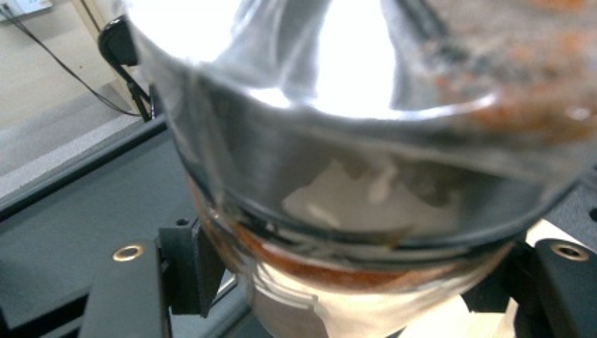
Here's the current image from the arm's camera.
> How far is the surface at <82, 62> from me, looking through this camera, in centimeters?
149.0
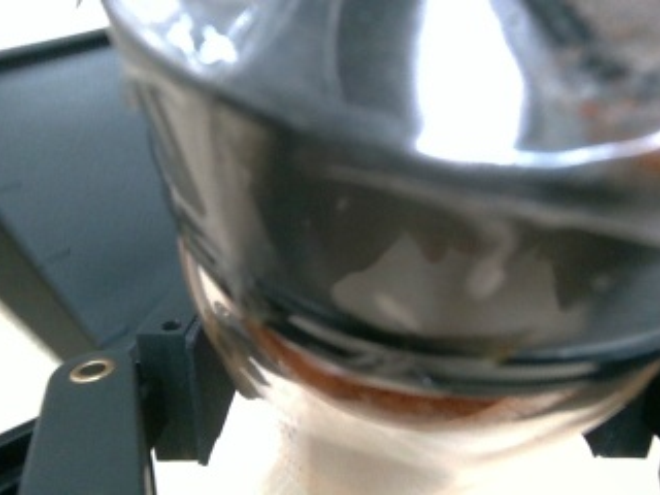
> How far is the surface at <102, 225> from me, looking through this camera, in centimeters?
21.4
